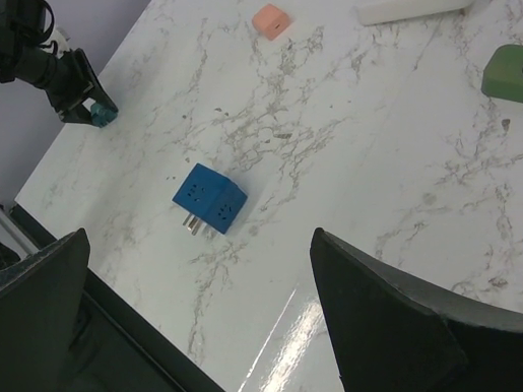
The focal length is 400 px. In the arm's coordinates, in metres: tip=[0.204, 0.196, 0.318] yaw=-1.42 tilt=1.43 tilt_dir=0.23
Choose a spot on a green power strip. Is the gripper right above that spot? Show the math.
Green power strip: at (506, 75)
Spot straight below the gripper: (359, 350)
Gap right in the image ≈ 0.195 m
Gap up in the image ≈ 0.234 m
Image right, in the arm's axes = (cos(yaw), sin(yaw)) = (cos(-1.42), sin(-1.42)) = (0.150, -0.989)
Image up, in the arm's axes = (-sin(yaw), cos(yaw)) = (0.989, 0.150)
Move = gap right × image right + gap up × image up = 0.195 × (0.150, -0.989) + 0.234 × (0.989, 0.150) = (0.261, -0.158) m
New position = tip + move = (0.204, 0.196) + (0.261, -0.158) = (0.465, 0.038) m
Distance to move = √(0.261² + (-0.158)²) = 0.305 m
Lined up (within 0.02 m)? 0.305 ≥ 0.02, so no
